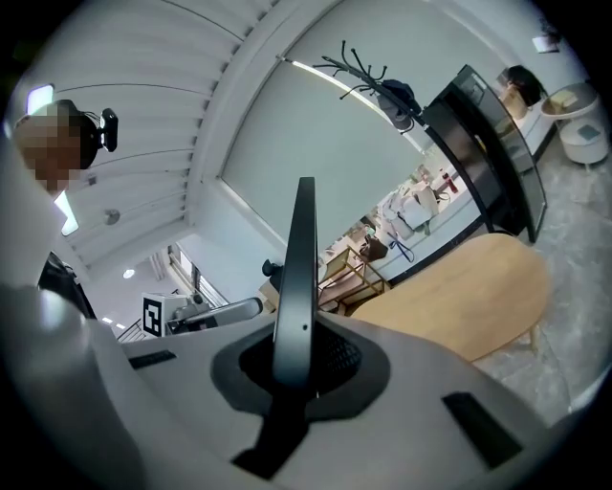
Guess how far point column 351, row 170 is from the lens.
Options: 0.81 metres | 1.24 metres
1.24 metres
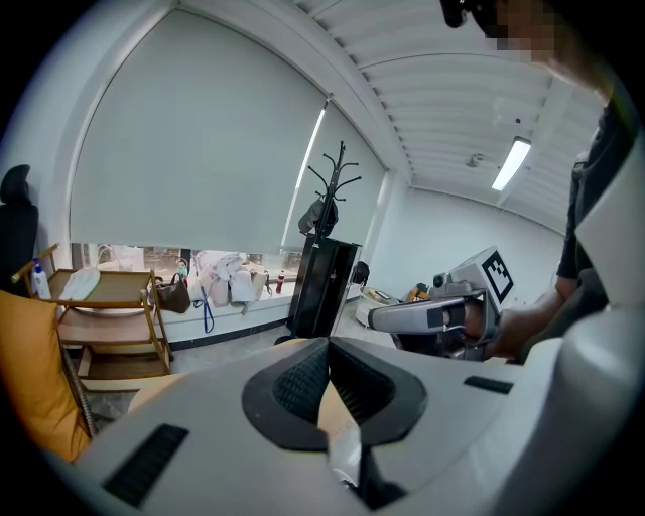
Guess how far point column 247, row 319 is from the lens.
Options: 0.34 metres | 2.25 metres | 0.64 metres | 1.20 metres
1.20 metres
